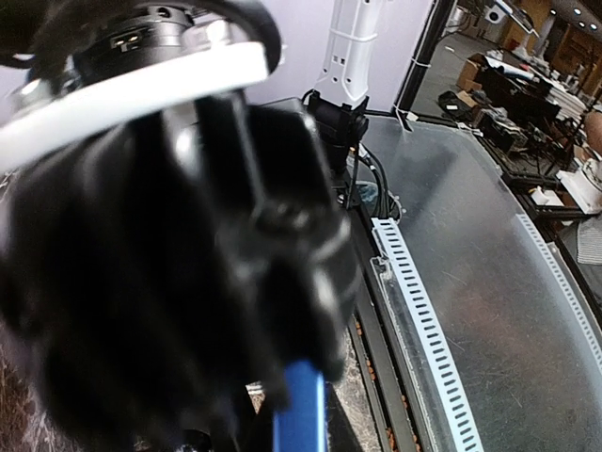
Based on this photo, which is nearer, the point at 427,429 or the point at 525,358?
the point at 427,429

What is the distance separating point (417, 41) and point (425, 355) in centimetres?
61.9

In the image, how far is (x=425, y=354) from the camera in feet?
1.152

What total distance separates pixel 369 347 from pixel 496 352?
0.637 feet

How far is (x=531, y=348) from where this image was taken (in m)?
0.372

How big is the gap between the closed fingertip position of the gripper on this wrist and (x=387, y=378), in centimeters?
28.3

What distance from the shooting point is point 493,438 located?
0.282 metres

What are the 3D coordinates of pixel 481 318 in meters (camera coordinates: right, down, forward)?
(0.268, 0.130, 0.396)

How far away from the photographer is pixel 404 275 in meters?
0.425

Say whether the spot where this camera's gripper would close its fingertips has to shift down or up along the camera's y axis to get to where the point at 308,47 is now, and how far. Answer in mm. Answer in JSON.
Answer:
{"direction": "up", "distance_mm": 416}

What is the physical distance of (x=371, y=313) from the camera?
0.384 meters

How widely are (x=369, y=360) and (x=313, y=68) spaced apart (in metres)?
0.556

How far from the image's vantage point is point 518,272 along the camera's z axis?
470 millimetres

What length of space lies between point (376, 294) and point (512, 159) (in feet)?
9.485

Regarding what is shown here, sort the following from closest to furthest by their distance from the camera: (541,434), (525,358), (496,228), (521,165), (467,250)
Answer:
(541,434)
(525,358)
(467,250)
(496,228)
(521,165)

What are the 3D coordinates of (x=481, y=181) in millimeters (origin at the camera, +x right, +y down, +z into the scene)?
(418, -103, 632)

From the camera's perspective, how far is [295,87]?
0.648 meters

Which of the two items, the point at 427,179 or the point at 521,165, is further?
the point at 521,165

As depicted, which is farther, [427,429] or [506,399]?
[506,399]

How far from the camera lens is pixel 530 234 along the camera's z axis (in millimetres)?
548

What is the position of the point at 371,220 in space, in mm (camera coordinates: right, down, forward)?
(119, -10, 485)

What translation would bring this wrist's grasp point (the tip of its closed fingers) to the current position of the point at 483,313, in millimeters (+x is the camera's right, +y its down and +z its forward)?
(273, 70, 310)

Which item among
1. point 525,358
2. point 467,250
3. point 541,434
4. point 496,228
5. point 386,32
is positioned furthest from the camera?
point 386,32

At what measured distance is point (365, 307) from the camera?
1.270 feet

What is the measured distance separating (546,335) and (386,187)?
0.376m

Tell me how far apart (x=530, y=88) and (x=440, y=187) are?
3477 millimetres
